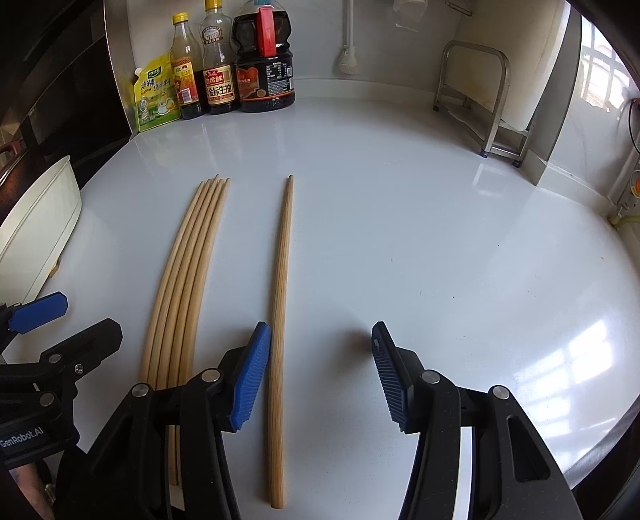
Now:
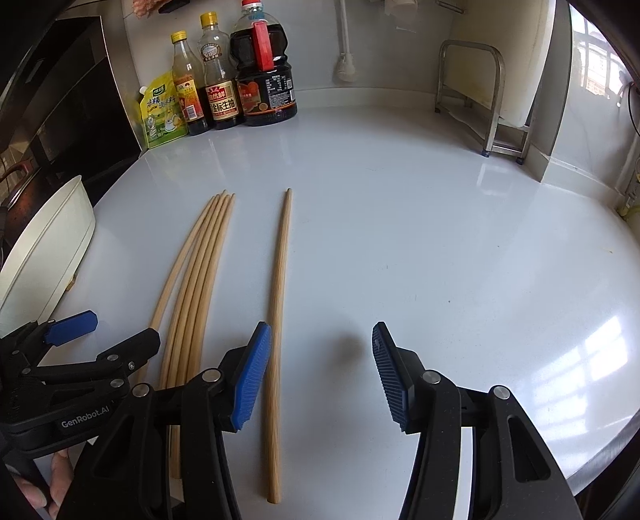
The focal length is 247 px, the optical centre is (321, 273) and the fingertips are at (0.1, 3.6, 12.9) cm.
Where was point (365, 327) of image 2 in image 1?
[367, 325]
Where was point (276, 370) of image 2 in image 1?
[278, 368]
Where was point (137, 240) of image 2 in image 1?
[125, 225]
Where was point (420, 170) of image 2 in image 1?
[421, 166]
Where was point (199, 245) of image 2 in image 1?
[189, 231]
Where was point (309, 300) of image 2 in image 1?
[311, 295]
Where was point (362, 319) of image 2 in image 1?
[364, 316]
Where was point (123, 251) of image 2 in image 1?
[110, 237]
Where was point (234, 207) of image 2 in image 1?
[228, 192]
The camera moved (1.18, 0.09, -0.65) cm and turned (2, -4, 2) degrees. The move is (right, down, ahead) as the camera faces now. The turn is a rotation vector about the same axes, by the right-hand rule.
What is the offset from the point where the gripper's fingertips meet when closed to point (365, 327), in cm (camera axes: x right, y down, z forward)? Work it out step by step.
Match in image 1: (367, 325)
Lens distortion: small
Without the rotation = (367, 325) rotated by (-2, 4, -2) degrees = (388, 333)
Shift in x = 388 − 365 = 23 px
Pixels from centre = 388 − 321 = 67 px
Depth = (focal length × move right − pixels from centre × move ahead) ÷ shift = (247 × 1.18 − 67 × (-0.65)) ÷ 23 = (291.46 − (-43.55)) ÷ 23 = 335.01 ÷ 23 = 14.6 cm
Right of the camera = (x − centre x) × depth ÷ focal length = (365 − 321) × 14.6 ÷ 247 = 2.6 cm
Down from the camera = (y − centre y) × depth ÷ focal length = (327 − 273) × 14.6 ÷ 247 = 3.2 cm
Offset = (right, down, depth) − fingertips = (2.6, 3.2, 14.6) − (0.1, 3.6, 12.9) = (2.5, -0.4, 1.7) cm
Would the fingertips close on that exact spot? no
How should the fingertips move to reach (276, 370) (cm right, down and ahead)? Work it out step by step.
Match in image 1: (278, 368)
Lens distortion: small
Without the rotation = (278, 368) rotated by (-2, 4, -2) degrees = (299, 378)
Shift in x = 299 − 276 = 23 px
Pixels from centre = 299 − 321 = -22 px
Depth = (focal length × move right − pixels from centre × move ahead) ÷ shift = (247 × 1.18 − (-22) × (-0.65)) ÷ 23 = (291.46 − 14.3) ÷ 23 = 277.16 ÷ 23 = 12.1 cm
Right of the camera ≈ -2.4 cm
Down from the camera ≈ 5.1 cm
Offset = (right, down, depth) − fingertips = (-2.4, 5.1, 12.1) − (0.1, 3.6, 12.9) = (-2.5, 1.5, -0.8) cm
Would the fingertips close on that exact spot? maybe
